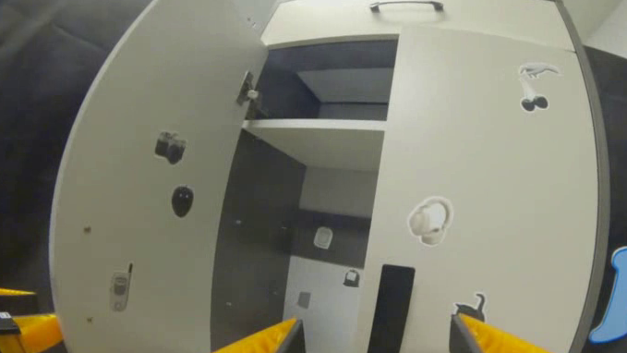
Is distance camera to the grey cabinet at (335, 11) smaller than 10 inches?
Nope.

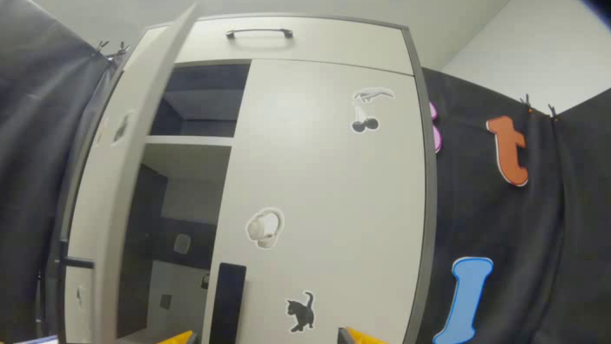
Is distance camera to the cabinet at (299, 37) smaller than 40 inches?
Yep.

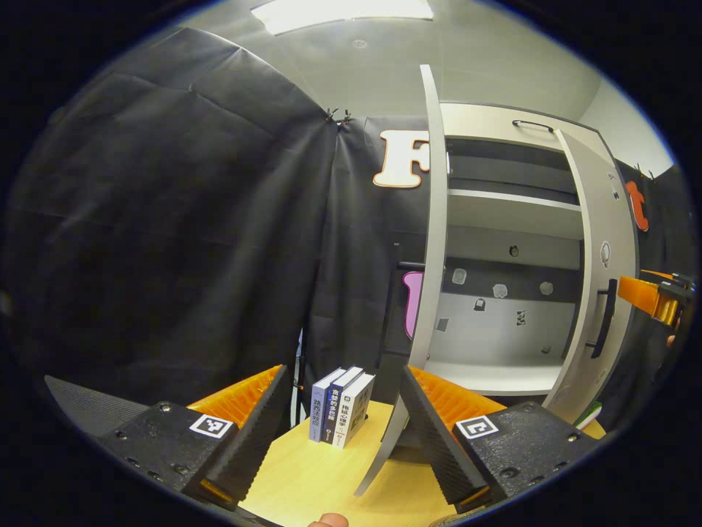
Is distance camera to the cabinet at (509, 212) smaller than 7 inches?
Nope.

